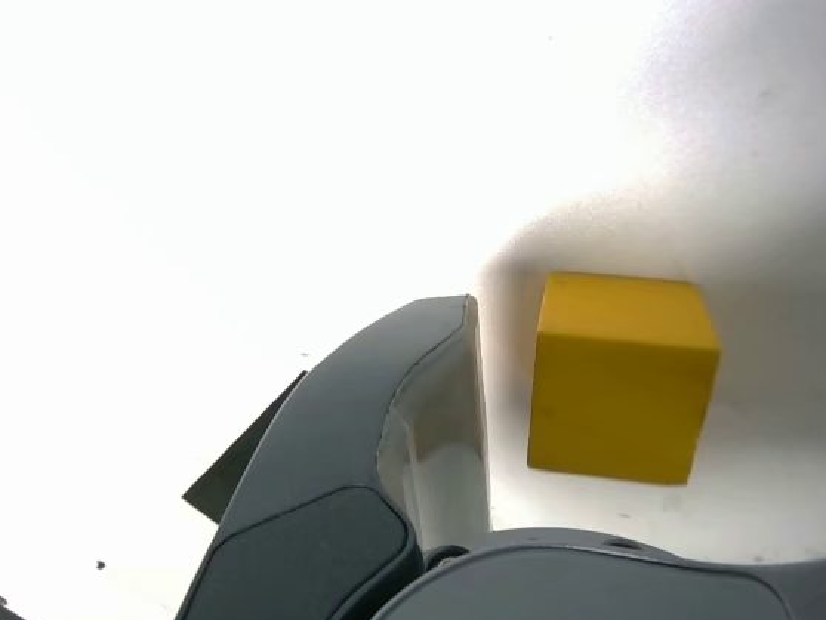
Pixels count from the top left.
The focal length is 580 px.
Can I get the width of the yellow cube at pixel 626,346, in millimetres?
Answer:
40 mm.
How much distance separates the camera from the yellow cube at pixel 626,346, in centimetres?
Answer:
13 cm.
